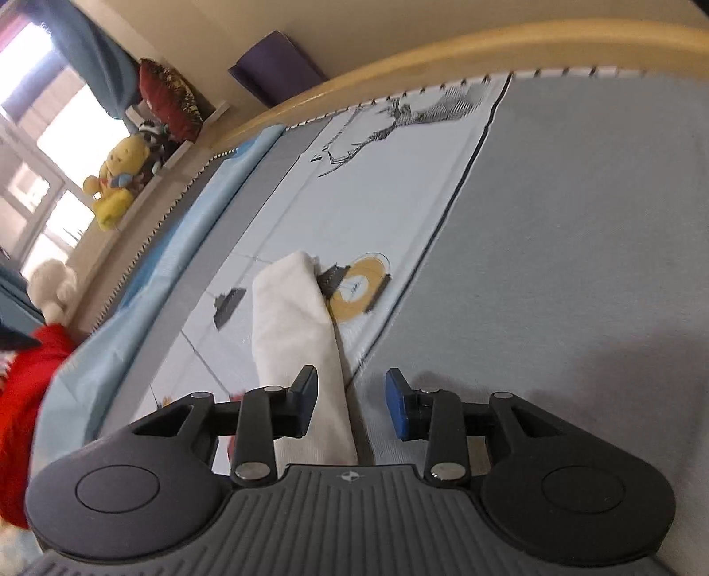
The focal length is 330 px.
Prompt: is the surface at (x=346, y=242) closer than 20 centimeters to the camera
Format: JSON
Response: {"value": false}

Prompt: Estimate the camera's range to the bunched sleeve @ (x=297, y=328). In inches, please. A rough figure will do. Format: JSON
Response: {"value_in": 9}

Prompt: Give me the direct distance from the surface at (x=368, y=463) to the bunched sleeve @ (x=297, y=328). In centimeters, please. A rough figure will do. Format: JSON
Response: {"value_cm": 11}

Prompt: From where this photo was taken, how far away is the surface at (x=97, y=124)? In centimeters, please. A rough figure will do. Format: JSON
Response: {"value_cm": 135}

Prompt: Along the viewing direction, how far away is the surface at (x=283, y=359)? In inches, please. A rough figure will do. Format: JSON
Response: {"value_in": 8}

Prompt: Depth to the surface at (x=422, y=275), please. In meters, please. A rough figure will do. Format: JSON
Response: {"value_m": 0.21}

